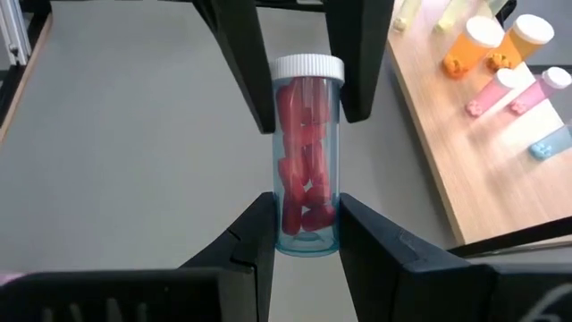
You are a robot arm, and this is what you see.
camera frame (x right, y up, z backward): where is the pink-red medicine bottle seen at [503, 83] relative to the fingertip point, in centimeters? 22.9, 10.1, -20.6
